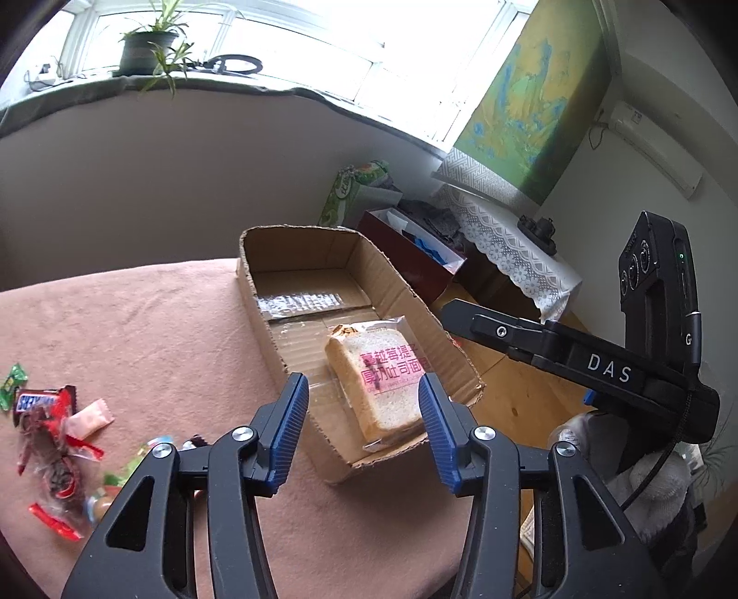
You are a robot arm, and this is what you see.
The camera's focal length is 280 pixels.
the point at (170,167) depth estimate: 50cm.
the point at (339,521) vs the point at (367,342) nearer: The point at (339,521).
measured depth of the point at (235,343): 25cm.
